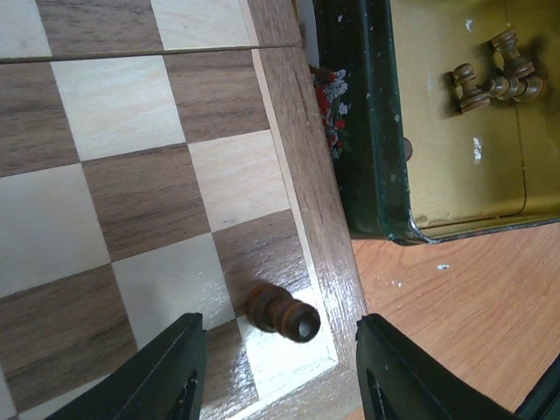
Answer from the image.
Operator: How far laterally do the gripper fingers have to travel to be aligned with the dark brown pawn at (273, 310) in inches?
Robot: 0.1 inches left
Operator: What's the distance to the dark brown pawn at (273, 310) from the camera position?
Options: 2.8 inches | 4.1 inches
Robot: 4.1 inches
